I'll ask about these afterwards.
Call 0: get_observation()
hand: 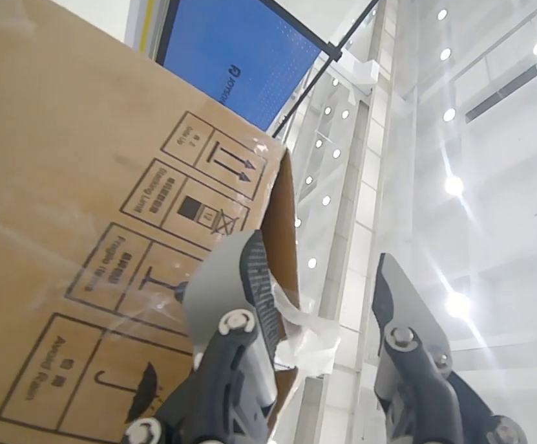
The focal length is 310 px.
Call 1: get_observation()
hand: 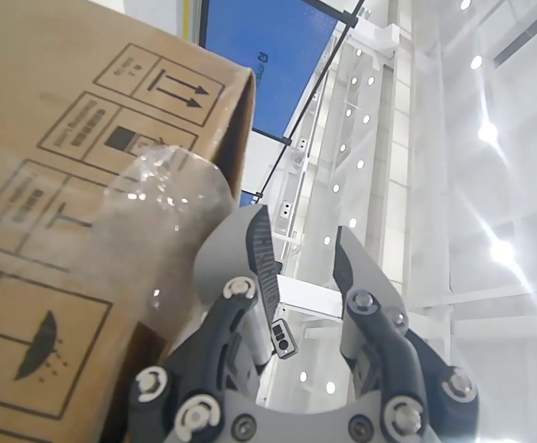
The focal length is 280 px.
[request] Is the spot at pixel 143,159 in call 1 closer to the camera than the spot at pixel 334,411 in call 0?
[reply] Yep.
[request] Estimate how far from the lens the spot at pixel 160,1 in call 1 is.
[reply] 170.6 centimetres.
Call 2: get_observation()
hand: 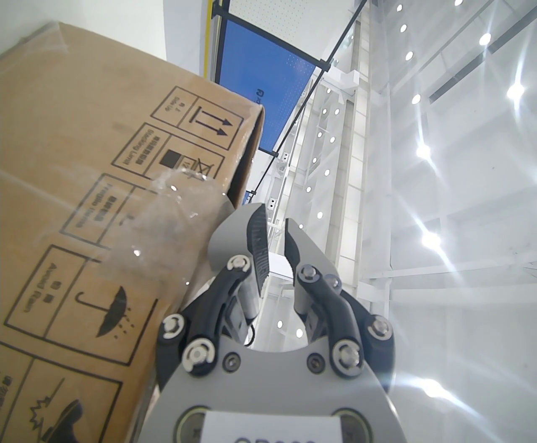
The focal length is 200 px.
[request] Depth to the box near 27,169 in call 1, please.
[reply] 10.4 centimetres.
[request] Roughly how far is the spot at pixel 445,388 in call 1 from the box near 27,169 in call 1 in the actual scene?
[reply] 14.7 centimetres.
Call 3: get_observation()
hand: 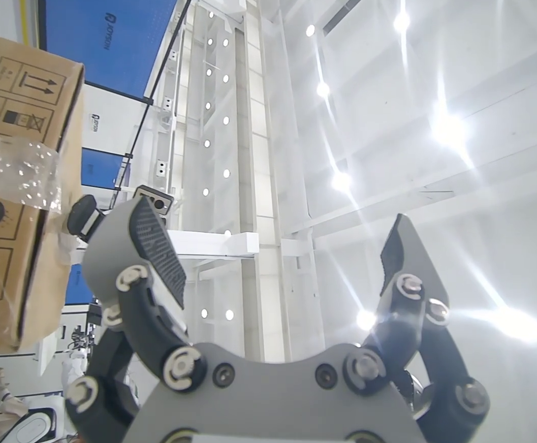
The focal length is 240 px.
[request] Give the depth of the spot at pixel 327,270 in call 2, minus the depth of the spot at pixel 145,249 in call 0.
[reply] -5.0 centimetres.
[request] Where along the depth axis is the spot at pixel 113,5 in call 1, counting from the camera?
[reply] 28.0 centimetres.
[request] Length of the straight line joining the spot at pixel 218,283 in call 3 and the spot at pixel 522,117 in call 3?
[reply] 665.8 centimetres.
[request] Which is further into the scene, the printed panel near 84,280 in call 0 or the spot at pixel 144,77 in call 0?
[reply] The spot at pixel 144,77 in call 0.
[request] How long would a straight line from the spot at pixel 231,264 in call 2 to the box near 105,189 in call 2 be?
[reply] 7.0 centimetres.
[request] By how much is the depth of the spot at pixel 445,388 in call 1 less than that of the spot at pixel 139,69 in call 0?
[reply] 12.9 centimetres.
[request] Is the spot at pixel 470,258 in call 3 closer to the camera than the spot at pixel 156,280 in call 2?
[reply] Nope.
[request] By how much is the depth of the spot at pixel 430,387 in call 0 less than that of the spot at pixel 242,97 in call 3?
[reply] 606.7 centimetres.
